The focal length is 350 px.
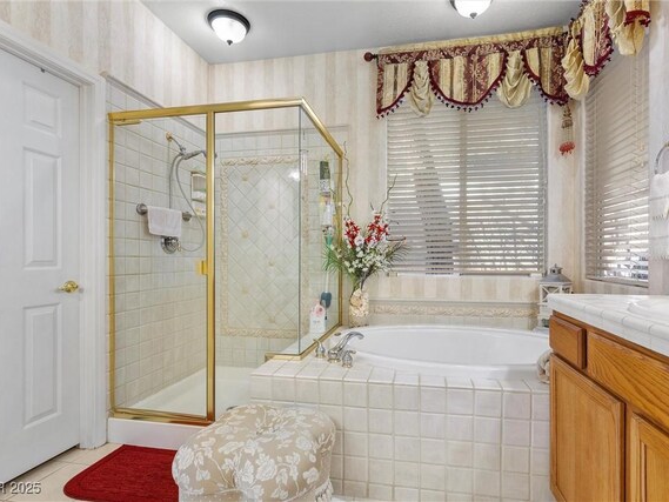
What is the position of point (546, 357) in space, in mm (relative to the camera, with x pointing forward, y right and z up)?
(1429, 886, -447)

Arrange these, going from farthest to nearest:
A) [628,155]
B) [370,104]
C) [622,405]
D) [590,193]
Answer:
[370,104]
[590,193]
[628,155]
[622,405]

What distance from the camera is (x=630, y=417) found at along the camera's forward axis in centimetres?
80

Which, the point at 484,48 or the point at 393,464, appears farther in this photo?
the point at 484,48

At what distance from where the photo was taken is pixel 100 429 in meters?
2.00

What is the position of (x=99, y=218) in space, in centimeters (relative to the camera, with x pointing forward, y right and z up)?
(201, -129, 18)

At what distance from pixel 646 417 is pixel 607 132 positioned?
6.35 ft

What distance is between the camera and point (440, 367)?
61.0 inches

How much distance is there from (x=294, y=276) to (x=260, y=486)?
44.9 inches

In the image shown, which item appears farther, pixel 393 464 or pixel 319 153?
pixel 319 153

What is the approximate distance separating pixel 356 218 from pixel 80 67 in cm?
186

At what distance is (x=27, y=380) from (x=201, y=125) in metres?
1.53

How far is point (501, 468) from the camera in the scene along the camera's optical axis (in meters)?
1.37

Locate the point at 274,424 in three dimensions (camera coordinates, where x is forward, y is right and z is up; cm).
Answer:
(140, -23, -69)

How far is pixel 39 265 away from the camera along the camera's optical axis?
5.74 ft

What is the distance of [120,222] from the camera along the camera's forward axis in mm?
2130

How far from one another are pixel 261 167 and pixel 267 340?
112 cm

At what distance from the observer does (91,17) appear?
77.7 inches

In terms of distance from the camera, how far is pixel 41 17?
172cm

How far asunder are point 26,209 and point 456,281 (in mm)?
2548

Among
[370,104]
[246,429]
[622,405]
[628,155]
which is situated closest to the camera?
[622,405]

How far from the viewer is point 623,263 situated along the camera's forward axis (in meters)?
1.88

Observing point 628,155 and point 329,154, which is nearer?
point 628,155
